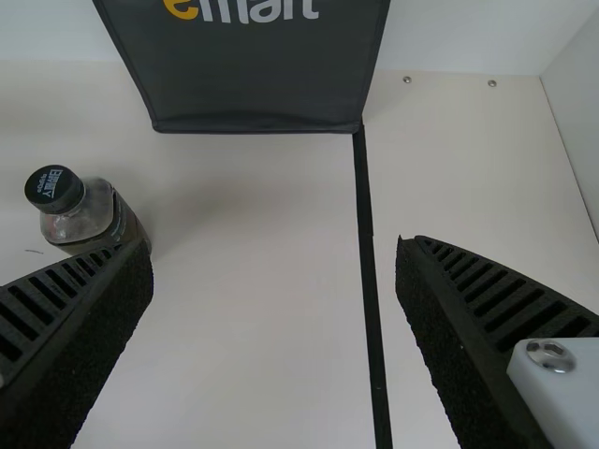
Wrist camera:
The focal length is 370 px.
Taking depth into account, the point at (219, 205) and the point at (446, 376) are 426 mm apart.
The point at (95, 430) appears at a camera distance of 366 mm.
When the point at (446, 376) and the point at (219, 205) are compared by camera distance, the farther is the point at (219, 205).
